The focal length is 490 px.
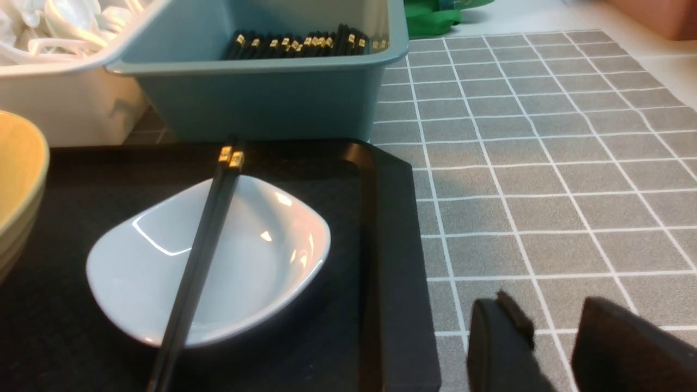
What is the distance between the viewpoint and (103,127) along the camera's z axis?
0.421 m

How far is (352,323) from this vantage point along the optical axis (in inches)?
11.16

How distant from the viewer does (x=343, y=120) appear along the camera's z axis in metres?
0.412

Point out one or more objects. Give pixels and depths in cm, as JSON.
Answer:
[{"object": "chopsticks", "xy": [201, 256], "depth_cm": 29.1}, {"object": "plate", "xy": [261, 256], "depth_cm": 30.7}, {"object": "grey table", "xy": [544, 164], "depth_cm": 41.8}]

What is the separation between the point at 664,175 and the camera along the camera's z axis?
39.9 cm

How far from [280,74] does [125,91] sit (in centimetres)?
15.5

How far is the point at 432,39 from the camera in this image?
64.9 cm

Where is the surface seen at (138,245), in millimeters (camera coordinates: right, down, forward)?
(-134, 25, 302)

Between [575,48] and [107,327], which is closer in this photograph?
[107,327]

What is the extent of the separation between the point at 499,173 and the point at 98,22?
0.391 meters

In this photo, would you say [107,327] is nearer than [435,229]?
Yes

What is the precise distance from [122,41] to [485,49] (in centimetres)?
41.5

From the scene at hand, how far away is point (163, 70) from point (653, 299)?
36.1 cm

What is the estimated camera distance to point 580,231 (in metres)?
0.352

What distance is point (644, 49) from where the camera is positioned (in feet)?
1.936

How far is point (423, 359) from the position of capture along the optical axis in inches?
9.33

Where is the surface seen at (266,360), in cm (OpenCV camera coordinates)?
(-5.0, 8.4, 26.8)

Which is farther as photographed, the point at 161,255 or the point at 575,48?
the point at 575,48
